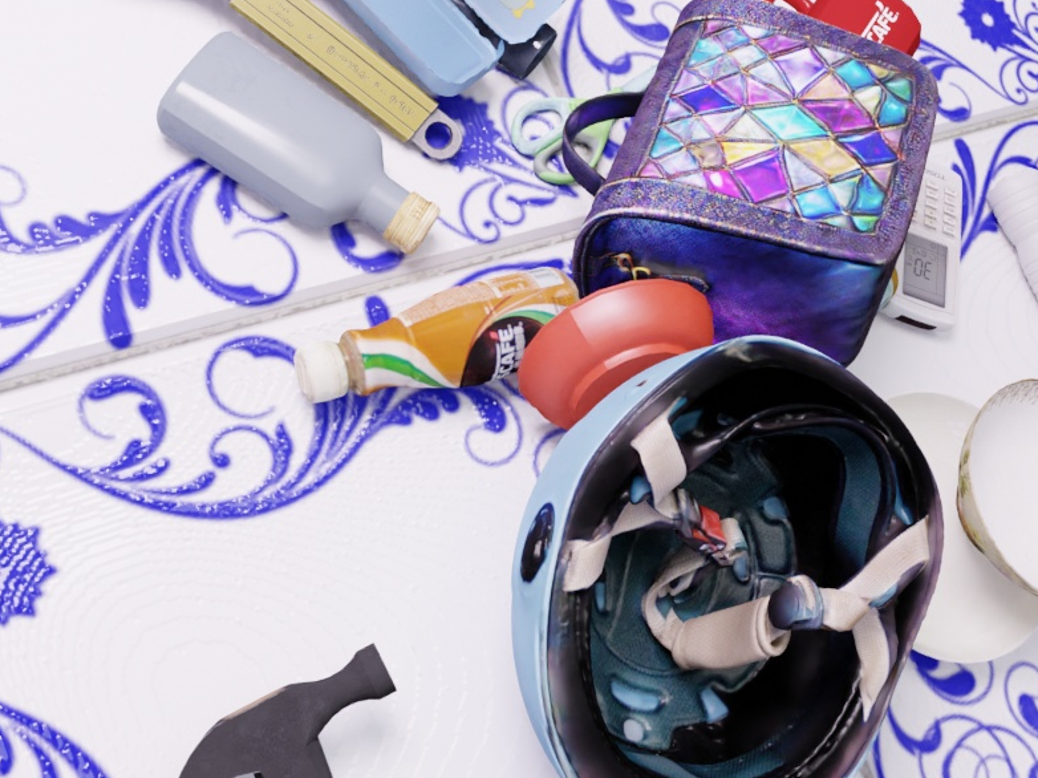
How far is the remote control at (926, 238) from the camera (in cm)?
89.8
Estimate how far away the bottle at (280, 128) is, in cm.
71.6
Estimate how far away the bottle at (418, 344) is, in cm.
70.3
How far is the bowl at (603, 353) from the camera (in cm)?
70.7
